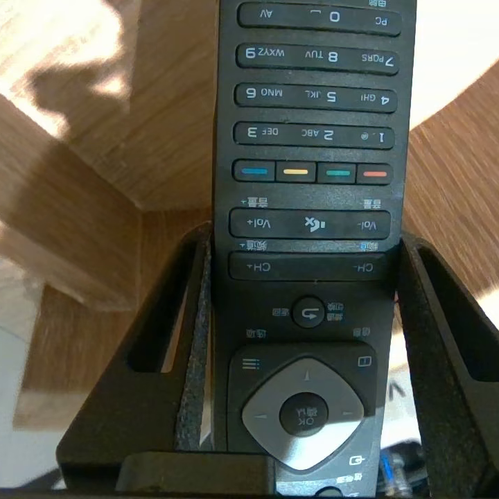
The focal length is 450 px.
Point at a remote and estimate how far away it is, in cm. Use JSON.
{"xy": [314, 139], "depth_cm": 10.1}
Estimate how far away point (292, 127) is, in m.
0.10
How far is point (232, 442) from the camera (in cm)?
10.4
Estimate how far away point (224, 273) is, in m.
0.10
